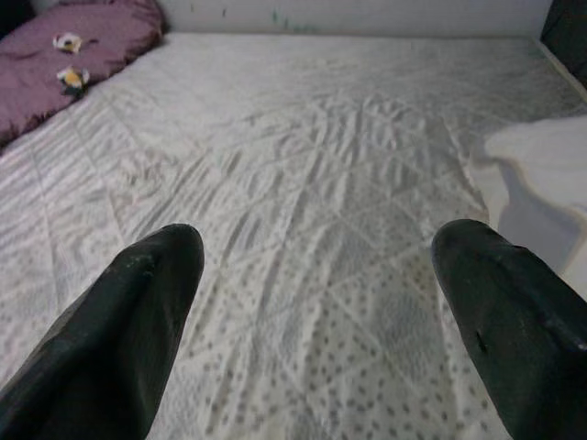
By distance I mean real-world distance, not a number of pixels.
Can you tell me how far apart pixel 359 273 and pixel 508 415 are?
16.35 inches

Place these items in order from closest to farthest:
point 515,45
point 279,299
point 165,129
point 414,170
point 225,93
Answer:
point 279,299, point 414,170, point 165,129, point 225,93, point 515,45

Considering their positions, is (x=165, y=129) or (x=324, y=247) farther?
(x=165, y=129)

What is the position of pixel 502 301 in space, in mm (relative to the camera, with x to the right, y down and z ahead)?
(38, 15, 69)

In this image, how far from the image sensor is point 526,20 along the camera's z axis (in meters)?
1.08

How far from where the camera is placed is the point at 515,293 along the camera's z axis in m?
0.07

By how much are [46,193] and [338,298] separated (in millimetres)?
543

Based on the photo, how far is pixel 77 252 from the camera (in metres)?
0.54

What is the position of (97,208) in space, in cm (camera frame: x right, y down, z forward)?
(-32.3, -2.0, 61.0)

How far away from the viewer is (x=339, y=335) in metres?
0.42

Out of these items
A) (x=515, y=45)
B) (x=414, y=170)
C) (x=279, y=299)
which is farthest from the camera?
(x=515, y=45)

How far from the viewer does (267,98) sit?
0.89 metres

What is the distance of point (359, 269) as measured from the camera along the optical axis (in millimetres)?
487

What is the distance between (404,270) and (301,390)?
205mm

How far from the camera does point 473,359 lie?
8.2cm

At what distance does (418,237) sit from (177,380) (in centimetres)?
35.8

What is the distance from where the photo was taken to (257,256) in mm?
511

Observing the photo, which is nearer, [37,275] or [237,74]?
[37,275]

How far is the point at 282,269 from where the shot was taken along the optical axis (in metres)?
0.49

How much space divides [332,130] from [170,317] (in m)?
0.72

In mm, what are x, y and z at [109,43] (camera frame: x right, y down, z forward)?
(-576, -551, 1156)

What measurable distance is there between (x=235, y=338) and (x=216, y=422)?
3.47 inches
